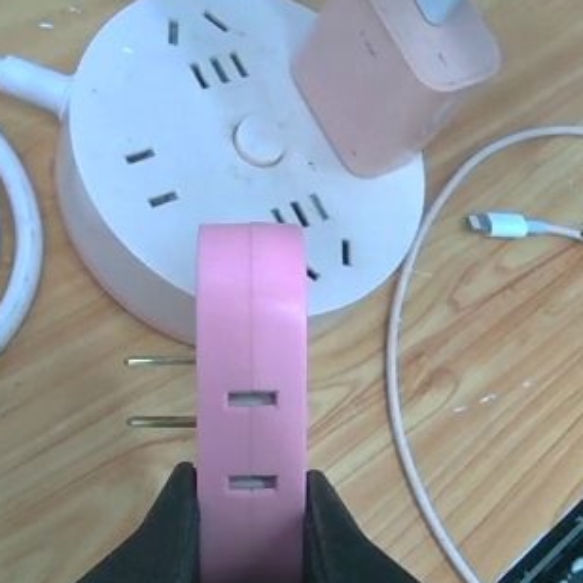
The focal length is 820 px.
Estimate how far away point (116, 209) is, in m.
0.20
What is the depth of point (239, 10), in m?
0.23
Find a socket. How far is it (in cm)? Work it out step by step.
Location: (197, 148)
Edge pixels: (90, 268), (307, 107)
Apparent size = √((307 − 90)² + (268 − 107)²) = 270 px
Actual size ≈ 7.4 cm
Depth = focal length × actual size / apparent size = 820 × 7.4 / 270 = 22.5 cm
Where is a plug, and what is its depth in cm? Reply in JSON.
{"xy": [392, 65], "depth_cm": 18.9}
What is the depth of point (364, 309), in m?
0.25
